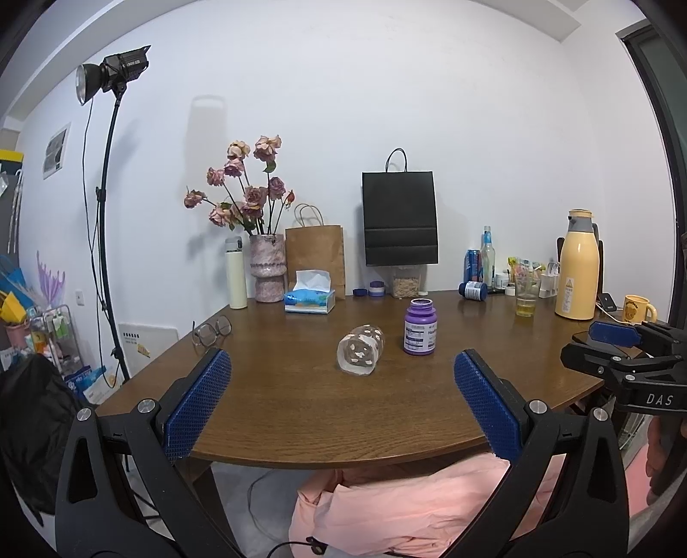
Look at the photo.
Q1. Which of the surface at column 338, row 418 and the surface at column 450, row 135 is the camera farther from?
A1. The surface at column 450, row 135

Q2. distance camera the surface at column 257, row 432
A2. 0.266 m

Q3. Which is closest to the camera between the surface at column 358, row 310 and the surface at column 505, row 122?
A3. The surface at column 358, row 310

